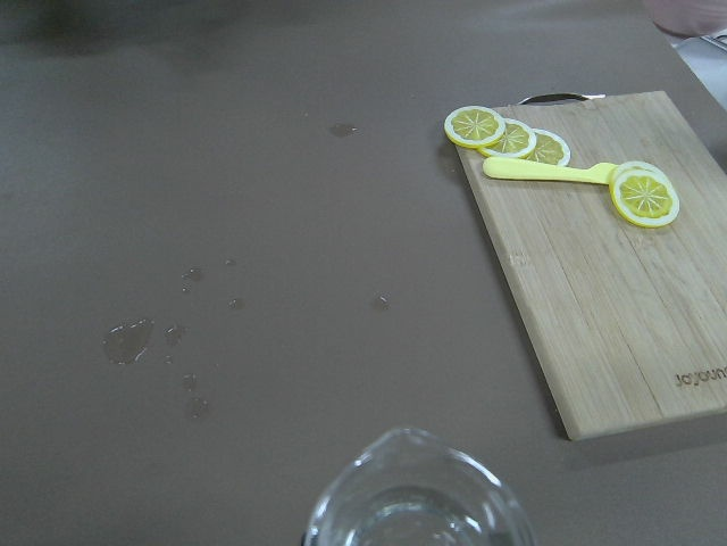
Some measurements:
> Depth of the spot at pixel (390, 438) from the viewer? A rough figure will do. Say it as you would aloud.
Three hundred sixty-three millimetres
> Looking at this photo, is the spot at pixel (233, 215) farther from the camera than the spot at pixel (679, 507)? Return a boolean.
True
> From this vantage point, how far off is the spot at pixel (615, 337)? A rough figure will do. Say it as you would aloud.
Three hundred ninety-five millimetres
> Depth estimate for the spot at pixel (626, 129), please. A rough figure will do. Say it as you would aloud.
Five hundred twenty-two millimetres
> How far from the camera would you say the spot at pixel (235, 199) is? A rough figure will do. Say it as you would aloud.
Four hundred seventy-nine millimetres
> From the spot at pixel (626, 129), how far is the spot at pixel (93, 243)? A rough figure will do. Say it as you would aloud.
Five hundred ten millimetres
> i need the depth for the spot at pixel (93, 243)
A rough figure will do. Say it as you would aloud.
Four hundred forty-six millimetres
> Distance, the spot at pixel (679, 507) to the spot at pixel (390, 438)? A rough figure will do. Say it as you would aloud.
One hundred ninety-six millimetres
